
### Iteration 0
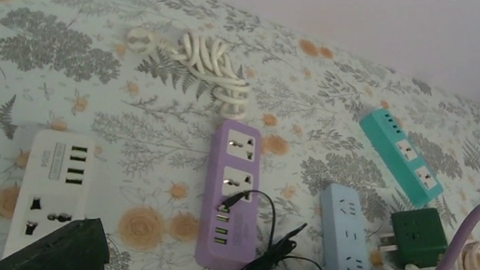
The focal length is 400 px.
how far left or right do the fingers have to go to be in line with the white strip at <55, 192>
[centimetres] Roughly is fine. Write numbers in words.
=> nineteen centimetres to the left

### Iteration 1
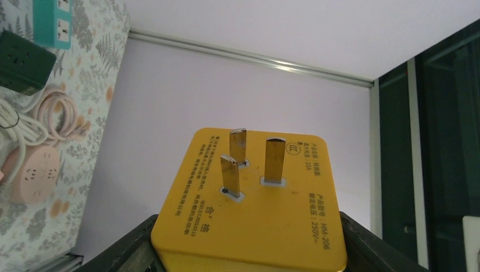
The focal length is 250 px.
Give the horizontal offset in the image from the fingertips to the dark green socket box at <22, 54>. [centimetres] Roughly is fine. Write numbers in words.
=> twenty-eight centimetres to the left
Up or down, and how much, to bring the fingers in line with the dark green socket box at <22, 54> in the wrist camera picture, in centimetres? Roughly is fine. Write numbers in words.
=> three centimetres up
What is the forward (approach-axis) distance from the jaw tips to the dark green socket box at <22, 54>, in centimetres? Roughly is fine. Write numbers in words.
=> twenty-four centimetres

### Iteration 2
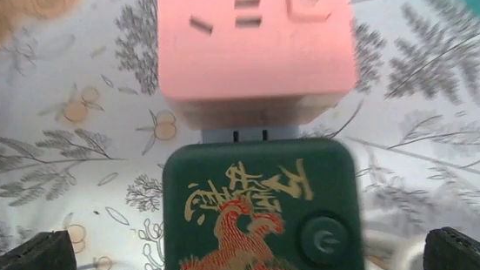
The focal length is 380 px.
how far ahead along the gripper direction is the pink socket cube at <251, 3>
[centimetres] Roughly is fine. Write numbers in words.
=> five centimetres

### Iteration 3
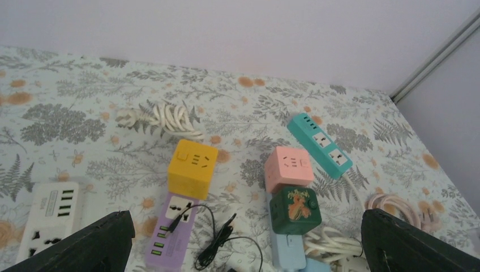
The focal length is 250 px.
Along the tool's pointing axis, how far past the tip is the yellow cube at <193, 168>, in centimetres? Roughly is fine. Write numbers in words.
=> twenty-one centimetres
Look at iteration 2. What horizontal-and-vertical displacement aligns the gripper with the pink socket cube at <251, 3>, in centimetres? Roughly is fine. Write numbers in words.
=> zero centimetres to the right, then five centimetres up
